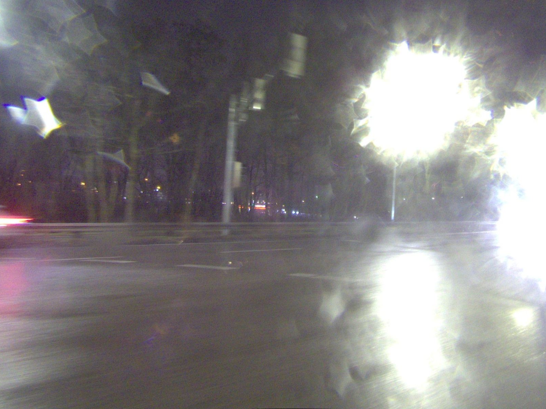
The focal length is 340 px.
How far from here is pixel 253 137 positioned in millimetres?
19602

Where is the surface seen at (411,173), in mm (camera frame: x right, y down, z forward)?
(11827, -2539, 27993)

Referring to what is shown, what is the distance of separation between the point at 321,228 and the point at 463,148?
16990 mm

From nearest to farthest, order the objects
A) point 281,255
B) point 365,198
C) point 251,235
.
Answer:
point 281,255 → point 251,235 → point 365,198

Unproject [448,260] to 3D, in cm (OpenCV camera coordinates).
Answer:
(493, 150, 909)

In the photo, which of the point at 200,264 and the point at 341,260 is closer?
the point at 200,264

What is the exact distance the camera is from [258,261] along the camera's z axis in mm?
8525

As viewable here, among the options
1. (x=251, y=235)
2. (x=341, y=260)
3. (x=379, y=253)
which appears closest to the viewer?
(x=341, y=260)

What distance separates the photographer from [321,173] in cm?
2135

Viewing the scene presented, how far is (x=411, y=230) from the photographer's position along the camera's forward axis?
20.6m

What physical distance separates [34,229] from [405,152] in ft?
94.5

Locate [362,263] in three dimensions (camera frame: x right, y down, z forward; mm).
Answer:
(2274, 1432, 8335)

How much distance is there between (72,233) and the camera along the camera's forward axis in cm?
1336

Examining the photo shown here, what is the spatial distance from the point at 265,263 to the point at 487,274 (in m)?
4.93

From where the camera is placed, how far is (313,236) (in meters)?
16.7

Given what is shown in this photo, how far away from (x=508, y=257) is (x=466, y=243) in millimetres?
5211

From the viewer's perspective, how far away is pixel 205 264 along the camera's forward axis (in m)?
8.18

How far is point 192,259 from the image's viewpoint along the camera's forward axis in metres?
9.03

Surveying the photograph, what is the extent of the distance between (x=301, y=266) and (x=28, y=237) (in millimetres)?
7805

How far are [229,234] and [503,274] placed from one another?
35.5ft

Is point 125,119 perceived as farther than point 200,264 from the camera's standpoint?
Yes

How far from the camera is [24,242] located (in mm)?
9874
